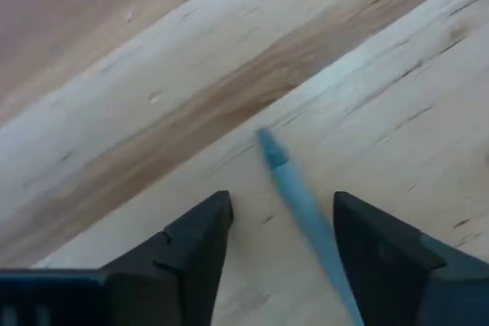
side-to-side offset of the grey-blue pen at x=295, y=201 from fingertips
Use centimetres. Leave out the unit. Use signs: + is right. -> 0.3
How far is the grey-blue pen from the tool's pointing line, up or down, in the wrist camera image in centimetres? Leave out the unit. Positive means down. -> -0.4
